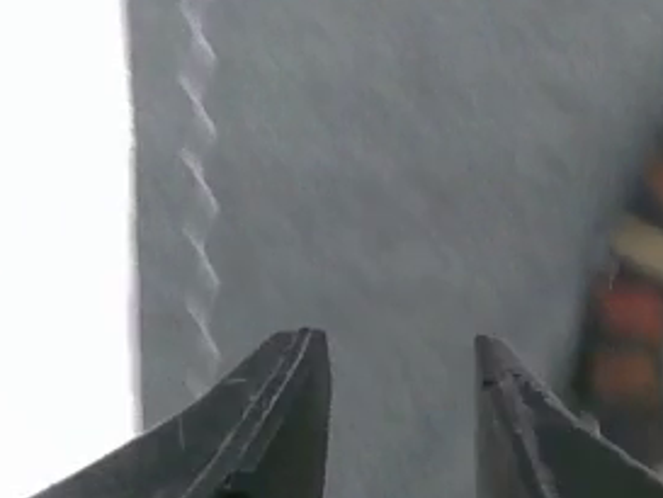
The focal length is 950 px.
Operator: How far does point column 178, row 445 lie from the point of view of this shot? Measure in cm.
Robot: 9.8cm
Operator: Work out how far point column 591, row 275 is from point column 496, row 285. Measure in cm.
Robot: 3.0cm
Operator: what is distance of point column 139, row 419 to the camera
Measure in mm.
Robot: 283mm
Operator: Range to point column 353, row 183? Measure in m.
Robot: 0.282m
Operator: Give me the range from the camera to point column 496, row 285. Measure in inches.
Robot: 11.3in
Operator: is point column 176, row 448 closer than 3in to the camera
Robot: no
